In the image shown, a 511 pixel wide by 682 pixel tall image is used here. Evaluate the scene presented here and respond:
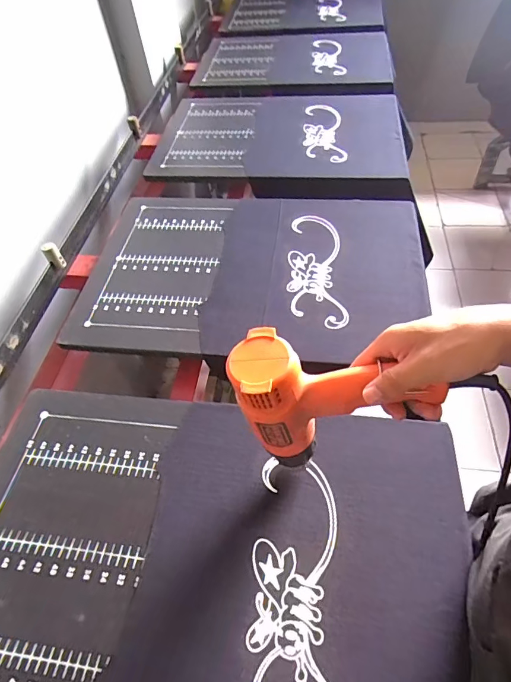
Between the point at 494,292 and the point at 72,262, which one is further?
the point at 494,292

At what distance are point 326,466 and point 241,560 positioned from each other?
14.6 centimetres

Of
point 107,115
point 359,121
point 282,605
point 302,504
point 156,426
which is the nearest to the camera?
point 282,605

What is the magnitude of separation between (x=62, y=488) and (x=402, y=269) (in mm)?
624

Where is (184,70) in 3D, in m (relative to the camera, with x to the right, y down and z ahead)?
(-0.252, -0.961, 1.438)

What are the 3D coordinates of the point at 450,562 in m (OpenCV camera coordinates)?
(0.210, 0.238, 0.463)

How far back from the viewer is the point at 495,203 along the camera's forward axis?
2288 millimetres

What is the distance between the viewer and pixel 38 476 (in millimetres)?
551

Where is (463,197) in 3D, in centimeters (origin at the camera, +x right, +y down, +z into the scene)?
(118.8, -82.0, 235.1)

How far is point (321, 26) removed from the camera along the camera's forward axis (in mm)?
1548

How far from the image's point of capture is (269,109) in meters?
1.157

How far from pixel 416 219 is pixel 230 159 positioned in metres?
0.472

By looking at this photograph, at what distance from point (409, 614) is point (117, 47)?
1.462 m

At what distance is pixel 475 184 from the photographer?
2.304 m

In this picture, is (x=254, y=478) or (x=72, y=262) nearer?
(x=254, y=478)

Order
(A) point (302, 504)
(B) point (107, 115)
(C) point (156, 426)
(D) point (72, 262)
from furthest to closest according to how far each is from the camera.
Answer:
1. (B) point (107, 115)
2. (D) point (72, 262)
3. (C) point (156, 426)
4. (A) point (302, 504)

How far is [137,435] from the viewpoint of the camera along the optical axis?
22.94 inches

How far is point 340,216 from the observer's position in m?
0.838

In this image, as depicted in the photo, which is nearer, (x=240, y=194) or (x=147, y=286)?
(x=147, y=286)

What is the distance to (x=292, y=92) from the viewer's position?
4.138 feet

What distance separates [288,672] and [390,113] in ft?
3.885

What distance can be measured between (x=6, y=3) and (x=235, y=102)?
0.691m

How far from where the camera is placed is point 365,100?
115.5 centimetres
